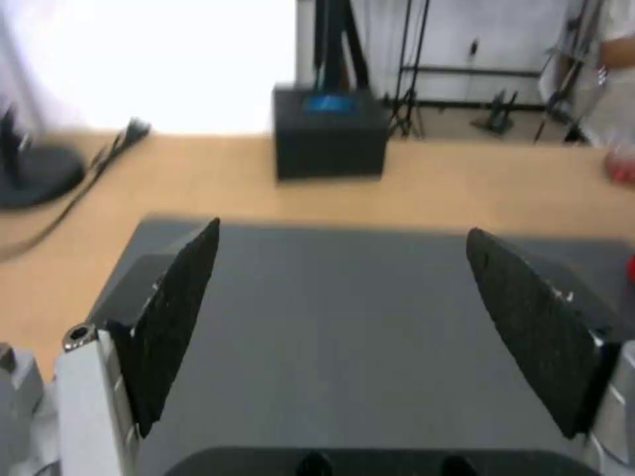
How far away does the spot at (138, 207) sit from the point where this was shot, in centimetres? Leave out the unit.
55.5

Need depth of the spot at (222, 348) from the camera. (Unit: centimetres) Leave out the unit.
38.5

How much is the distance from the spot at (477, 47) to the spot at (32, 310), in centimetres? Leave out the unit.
307.7

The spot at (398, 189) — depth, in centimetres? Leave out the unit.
63.2

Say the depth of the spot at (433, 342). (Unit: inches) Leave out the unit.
16.0

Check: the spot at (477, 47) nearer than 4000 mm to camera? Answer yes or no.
yes

